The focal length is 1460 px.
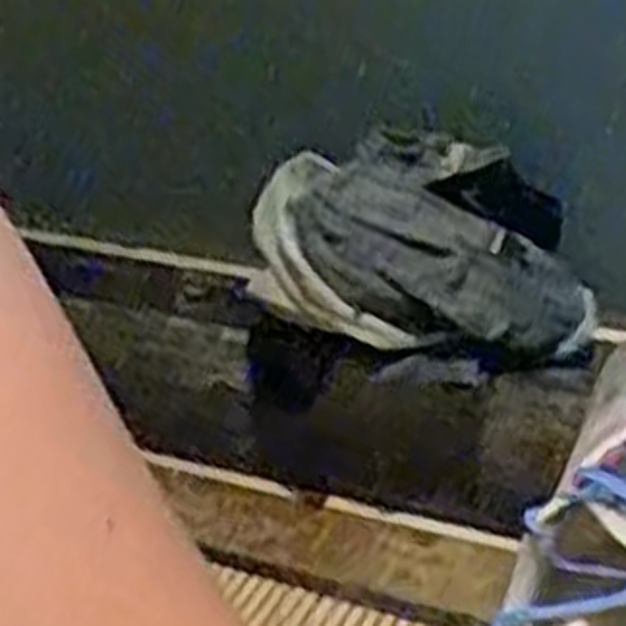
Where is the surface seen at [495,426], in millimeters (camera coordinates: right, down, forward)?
(96, 59, 762)

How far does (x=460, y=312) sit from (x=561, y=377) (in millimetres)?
66

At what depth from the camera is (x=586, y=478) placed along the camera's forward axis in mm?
622

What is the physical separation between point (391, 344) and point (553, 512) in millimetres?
158

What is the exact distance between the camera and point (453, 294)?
734 millimetres

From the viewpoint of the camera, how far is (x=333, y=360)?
778mm

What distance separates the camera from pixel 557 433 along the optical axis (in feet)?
2.469

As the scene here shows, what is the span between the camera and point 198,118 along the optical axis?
0.818m

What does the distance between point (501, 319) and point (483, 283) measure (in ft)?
0.070

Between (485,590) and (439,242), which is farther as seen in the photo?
(485,590)

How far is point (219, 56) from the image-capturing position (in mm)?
794

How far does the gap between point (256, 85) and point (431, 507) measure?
247mm

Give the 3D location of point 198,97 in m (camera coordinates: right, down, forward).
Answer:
(-0.061, -0.116, 0.811)

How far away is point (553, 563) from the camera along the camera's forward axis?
0.621 m

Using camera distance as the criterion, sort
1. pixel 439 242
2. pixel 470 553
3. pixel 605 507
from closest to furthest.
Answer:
1. pixel 605 507
2. pixel 439 242
3. pixel 470 553

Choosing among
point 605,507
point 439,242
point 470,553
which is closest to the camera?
point 605,507

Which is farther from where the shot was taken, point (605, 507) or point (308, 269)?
point (308, 269)

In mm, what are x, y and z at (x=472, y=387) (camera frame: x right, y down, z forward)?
(83, 38, 752)

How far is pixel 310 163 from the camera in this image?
0.756 m

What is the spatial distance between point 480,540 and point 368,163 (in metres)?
0.217

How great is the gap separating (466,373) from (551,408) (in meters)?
0.048

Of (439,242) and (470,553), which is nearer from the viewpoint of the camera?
(439,242)

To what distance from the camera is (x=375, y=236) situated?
732 mm
